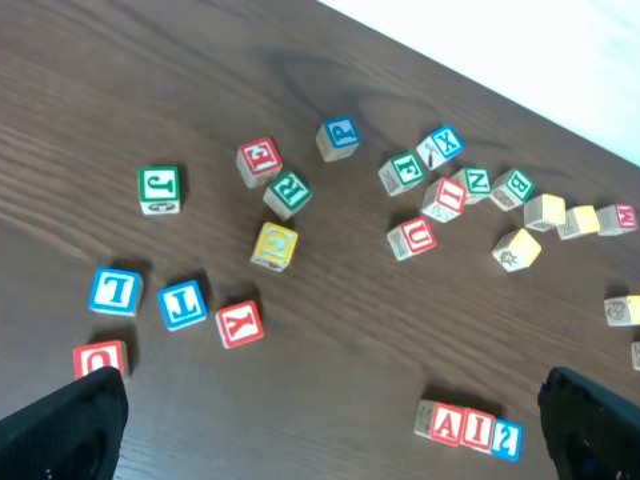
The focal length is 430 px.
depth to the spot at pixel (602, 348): 46.2 centimeters
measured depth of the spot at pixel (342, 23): 47.6 centimeters
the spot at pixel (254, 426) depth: 34.8 centimeters
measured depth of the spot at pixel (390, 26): 47.8 centimeters
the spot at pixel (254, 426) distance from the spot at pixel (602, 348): 38.0 centimeters
